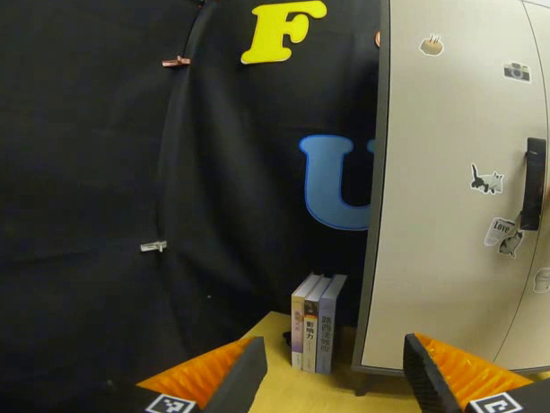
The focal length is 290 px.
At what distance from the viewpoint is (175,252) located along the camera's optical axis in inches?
39.00

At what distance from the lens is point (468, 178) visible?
13.32 inches

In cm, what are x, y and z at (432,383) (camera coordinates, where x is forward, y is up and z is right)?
(7.9, -8.0, 5.6)

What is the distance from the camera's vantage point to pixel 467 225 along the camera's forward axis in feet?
1.137

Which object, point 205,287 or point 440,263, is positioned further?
point 205,287

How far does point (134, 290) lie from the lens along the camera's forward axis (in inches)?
34.07

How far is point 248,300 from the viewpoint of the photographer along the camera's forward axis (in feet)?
3.254

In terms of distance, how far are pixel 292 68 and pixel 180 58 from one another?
1.351 ft

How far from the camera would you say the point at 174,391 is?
0.283 ft

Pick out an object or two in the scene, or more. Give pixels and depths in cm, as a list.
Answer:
- pale double-door shoe cabinet (451, 149): 34.5 cm

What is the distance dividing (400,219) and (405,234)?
0.091 feet

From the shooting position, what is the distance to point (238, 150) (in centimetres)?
90.4

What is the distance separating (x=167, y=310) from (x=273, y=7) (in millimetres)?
1329

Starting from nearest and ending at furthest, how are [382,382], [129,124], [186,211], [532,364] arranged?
[532,364], [382,382], [129,124], [186,211]

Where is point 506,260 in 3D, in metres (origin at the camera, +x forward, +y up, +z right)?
(0.321, -0.096, 0.342)

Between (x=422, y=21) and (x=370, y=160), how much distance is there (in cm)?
49.8

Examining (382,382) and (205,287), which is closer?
(382,382)

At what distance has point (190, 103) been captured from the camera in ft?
3.041
